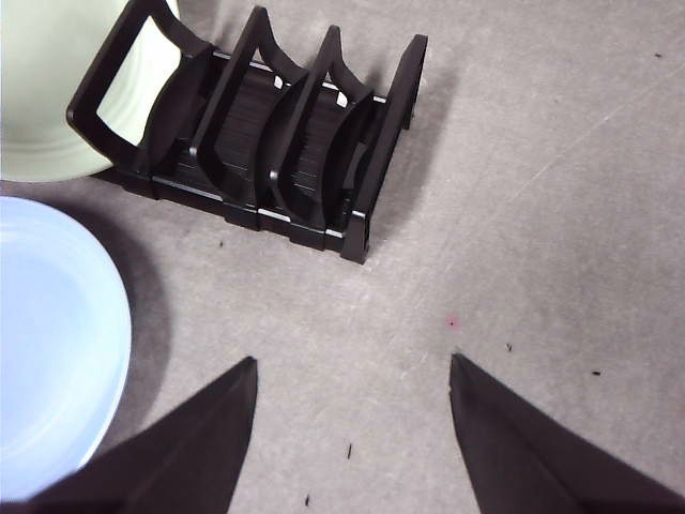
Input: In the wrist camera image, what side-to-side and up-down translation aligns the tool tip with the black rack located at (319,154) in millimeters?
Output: 22 mm to the left, 17 mm up
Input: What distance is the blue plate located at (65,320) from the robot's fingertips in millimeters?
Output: 250 mm
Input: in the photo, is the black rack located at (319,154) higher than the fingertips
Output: yes
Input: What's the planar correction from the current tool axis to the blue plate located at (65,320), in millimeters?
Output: 176 mm to the left, 74 mm down
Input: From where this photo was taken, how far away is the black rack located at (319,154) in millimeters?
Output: 331 mm
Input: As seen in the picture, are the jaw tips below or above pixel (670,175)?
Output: below
